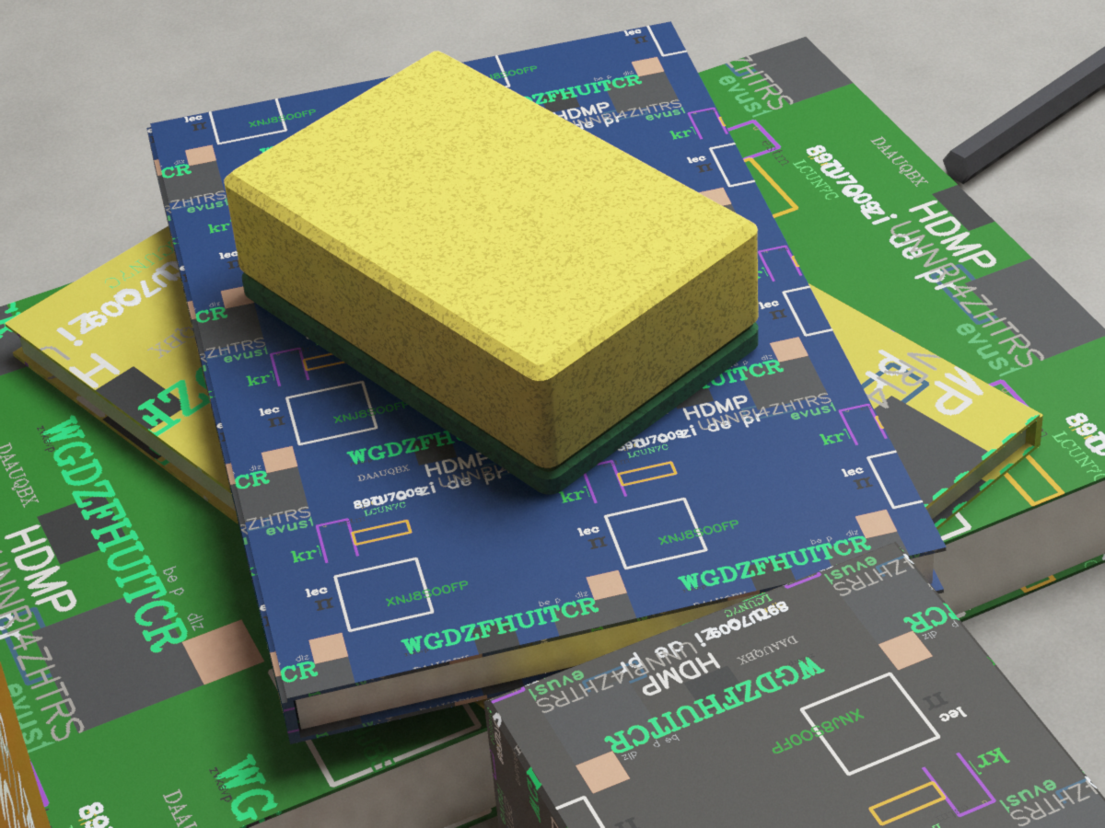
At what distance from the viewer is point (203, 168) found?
575 mm

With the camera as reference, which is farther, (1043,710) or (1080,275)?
(1080,275)

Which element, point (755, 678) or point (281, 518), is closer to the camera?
point (755, 678)

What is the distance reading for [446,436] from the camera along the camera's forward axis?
19.91 inches

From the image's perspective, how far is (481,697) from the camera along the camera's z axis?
471mm

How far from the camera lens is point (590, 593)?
0.472 meters

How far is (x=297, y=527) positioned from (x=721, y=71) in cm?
19.4

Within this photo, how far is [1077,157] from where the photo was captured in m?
0.636

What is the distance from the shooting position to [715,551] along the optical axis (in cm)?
47.8

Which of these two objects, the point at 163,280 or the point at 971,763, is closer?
the point at 971,763

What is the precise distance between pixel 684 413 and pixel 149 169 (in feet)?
0.673

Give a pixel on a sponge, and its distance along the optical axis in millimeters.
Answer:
(496, 267), 493 millimeters

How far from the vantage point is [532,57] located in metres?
0.599

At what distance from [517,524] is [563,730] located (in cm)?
10.7

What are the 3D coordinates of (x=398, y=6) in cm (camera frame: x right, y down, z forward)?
(-4.2, -11.0, 70.3)

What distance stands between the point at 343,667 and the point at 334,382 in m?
0.077

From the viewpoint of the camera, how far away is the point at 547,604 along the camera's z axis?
471 mm

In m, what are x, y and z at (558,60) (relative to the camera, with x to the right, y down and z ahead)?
(0.001, -0.081, 0.597)
